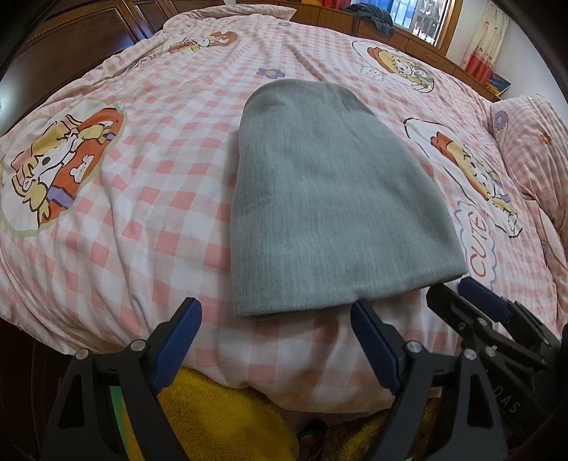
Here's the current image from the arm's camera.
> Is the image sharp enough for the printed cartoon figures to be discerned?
Yes, the image is reasonably sharp and the printed cartoon figures are clearly discernible.
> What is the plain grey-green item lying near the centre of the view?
A folded piece of fabric
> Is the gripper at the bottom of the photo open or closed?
The gripper is open, with its two fingers spread well apart.
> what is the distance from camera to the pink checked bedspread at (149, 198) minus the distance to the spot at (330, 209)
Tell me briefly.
2.2 cm behind.
